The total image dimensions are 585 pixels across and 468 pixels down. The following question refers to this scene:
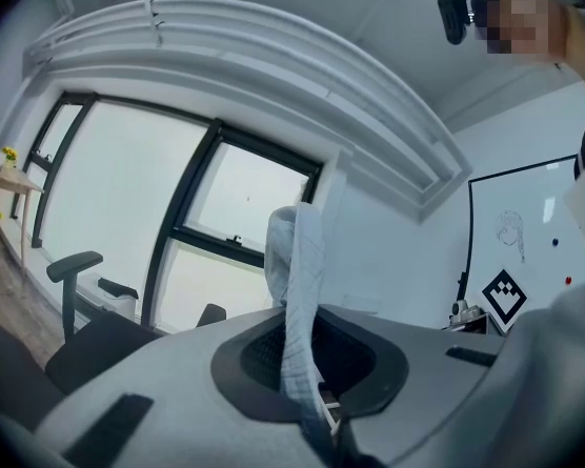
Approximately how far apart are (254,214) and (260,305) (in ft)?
2.29

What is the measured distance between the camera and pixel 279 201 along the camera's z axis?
47.67 inches

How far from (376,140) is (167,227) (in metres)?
1.64

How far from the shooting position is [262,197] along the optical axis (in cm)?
117.4

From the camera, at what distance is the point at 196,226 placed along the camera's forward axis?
1047 millimetres

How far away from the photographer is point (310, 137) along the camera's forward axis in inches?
38.36

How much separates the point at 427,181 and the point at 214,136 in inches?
75.82

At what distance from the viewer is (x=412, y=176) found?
4.007ft

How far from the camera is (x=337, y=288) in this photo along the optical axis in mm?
995

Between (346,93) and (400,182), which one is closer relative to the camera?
(346,93)

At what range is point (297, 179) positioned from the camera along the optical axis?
124.9cm

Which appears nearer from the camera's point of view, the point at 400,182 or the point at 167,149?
the point at 167,149

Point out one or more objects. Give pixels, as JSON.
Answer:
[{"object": "garment", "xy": [296, 293]}]

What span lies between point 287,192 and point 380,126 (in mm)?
854

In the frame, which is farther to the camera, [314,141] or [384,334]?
[314,141]

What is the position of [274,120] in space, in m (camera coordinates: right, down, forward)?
(-0.127, -0.746, 0.903)

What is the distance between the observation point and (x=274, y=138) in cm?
110.3

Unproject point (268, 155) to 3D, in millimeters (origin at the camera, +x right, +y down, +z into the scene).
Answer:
(-187, -611, 1145)
